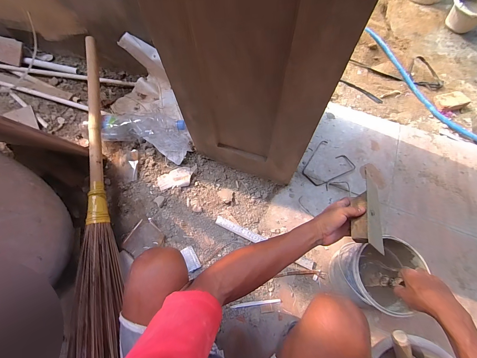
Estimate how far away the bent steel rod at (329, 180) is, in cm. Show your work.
Edge pixels: (317, 145), (351, 172)
True size ~ 16.4 cm
Apparent size = sqrt((351 - 317)**2 + (172 - 145)**2) = 43 px
Focal length ~ 230 px
Depth = focal length * true size / apparent size = 230 * 16.4 / 43 = 87.7 cm
